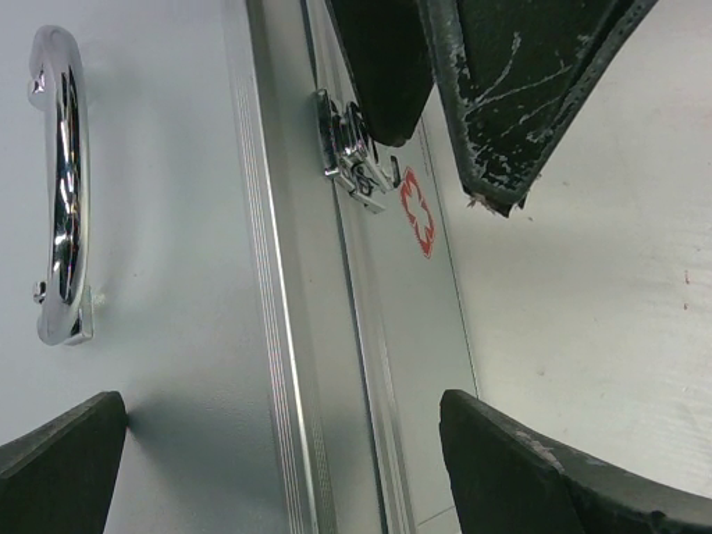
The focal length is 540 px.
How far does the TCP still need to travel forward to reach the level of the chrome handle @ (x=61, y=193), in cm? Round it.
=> approx. 4 cm
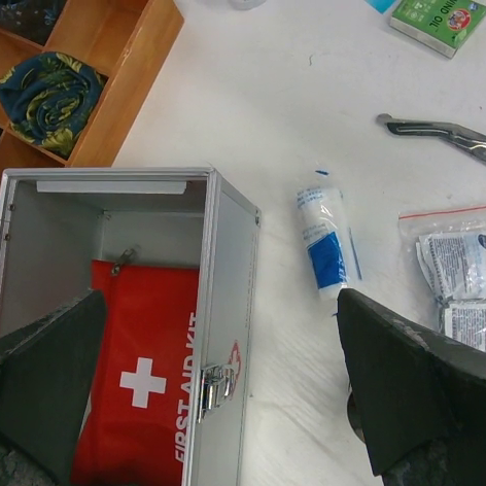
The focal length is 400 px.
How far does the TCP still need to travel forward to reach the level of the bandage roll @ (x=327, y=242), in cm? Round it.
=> approx. 10 cm
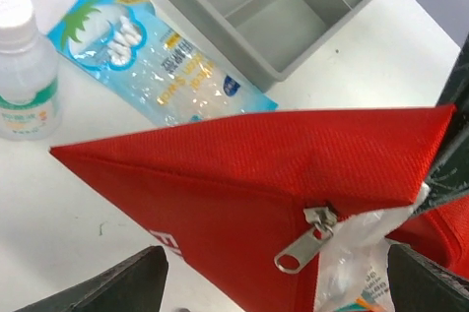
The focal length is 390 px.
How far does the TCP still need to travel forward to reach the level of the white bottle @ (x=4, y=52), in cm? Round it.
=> approx. 10 cm
